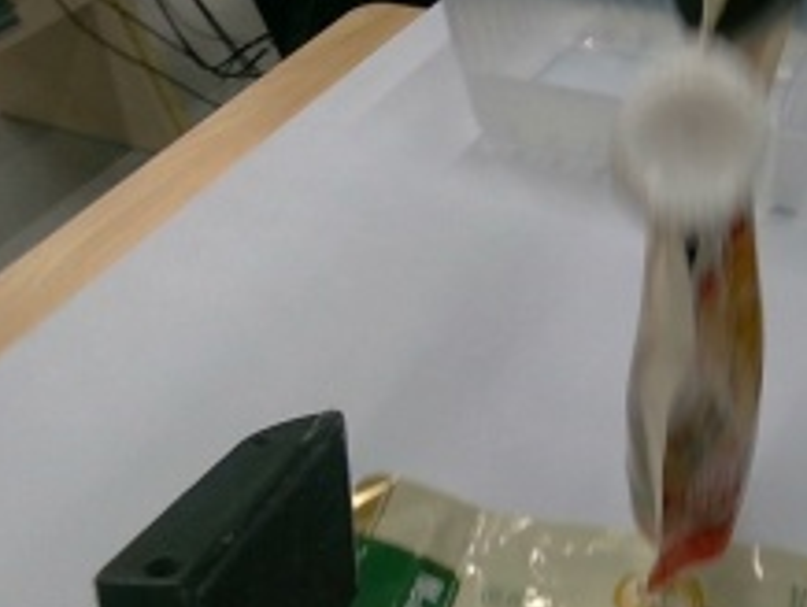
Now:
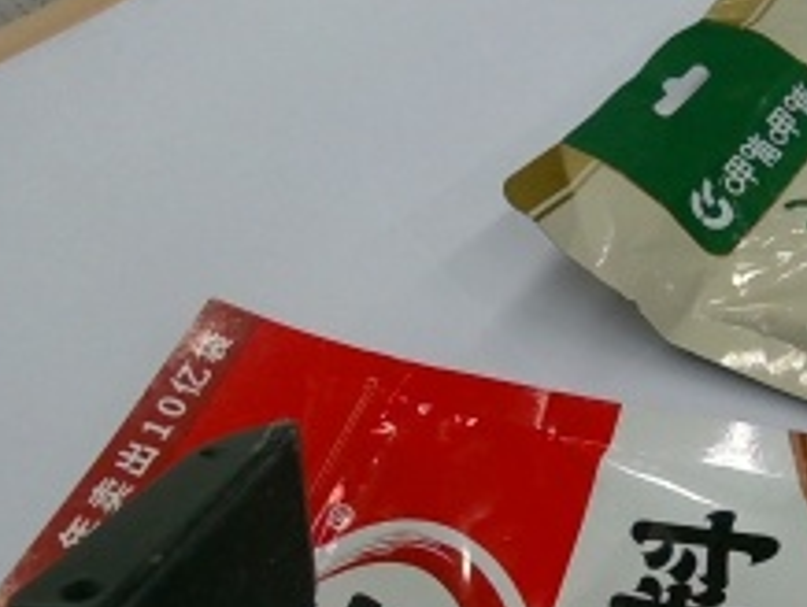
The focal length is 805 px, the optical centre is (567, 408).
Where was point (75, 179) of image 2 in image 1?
out of view
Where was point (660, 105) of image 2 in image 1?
out of view
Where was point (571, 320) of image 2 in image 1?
out of view
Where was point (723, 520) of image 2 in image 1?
out of view
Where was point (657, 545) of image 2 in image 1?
out of view
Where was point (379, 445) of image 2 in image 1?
out of view
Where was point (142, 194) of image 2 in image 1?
out of view
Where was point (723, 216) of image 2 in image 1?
out of view
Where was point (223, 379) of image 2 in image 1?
out of view
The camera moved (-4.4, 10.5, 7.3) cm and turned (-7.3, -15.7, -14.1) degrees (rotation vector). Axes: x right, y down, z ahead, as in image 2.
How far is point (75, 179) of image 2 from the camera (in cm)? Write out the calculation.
Same point in image 1: out of view, so can't triangulate
Depth: about 25.3 cm
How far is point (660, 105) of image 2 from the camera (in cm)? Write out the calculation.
Same point in image 1: out of view, so can't triangulate
Depth: about 20.0 cm
